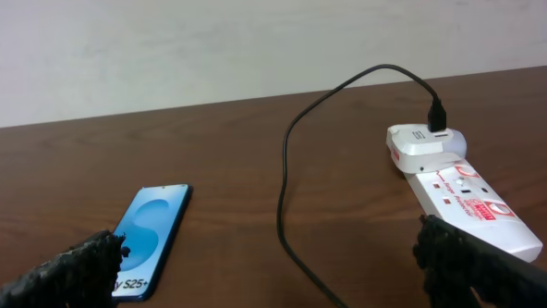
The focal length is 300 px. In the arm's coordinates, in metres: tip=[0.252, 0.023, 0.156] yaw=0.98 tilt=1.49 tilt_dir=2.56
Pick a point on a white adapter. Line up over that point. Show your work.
White adapter: pixel (457, 198)
Going straight down, the gripper lands: below the picture
Offset right in the picture ≈ 0.169 m
Offset up in the picture ≈ 0.156 m
Picture right, in the arm's axes = (cos(yaw), sin(yaw)) = (cos(0.98), sin(0.98)) = (0.557, 0.830)
Picture up, in the arm's axes = (-sin(yaw), cos(yaw)) = (-0.830, 0.557)
Move = offset right × picture right + offset up × picture up = 0.169 × (0.557, 0.830) + 0.156 × (-0.830, 0.557) = (-0.035, 0.227) m
Target = tip + move = (0.252, 0.023) + (-0.035, 0.227) = (0.217, 0.250) m
Length of the move = √((-0.035)² + 0.227²) = 0.230 m
Lined up before moving (within 0.02 m)? 0.230 ≥ 0.02, so no
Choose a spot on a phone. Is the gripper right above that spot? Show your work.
Phone: pixel (151, 218)
Going straight down, the gripper lands: below the picture
Offset right in the picture ≈ -0.149 m
Offset up in the picture ≈ 0.194 m
Picture right, in the arm's axes = (cos(yaw), sin(yaw)) = (cos(0.98), sin(0.98)) = (0.557, 0.830)
Picture up, in the arm's axes = (-sin(yaw), cos(yaw)) = (-0.830, 0.557)
Move = offset right × picture right + offset up × picture up = -0.149 × (0.557, 0.830) + 0.194 × (-0.830, 0.557) = (-0.244, -0.016) m
Target = tip + move = (0.252, 0.023) + (-0.244, -0.016) = (0.008, 0.007) m
Length of the move = √((-0.244)² + (-0.016)²) = 0.245 m
Lined up (within 0.02 m)? 0.245 ≥ 0.02, so no
